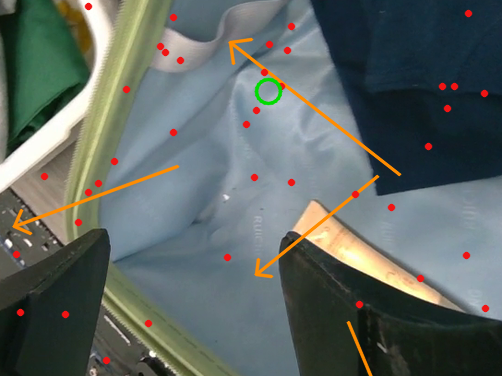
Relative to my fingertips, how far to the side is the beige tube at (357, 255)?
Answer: Right: 0.107 meters
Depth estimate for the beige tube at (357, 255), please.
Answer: 0.262 meters
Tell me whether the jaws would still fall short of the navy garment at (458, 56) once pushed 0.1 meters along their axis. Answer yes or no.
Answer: No
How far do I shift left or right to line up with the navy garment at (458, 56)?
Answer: Right: 0.126 meters
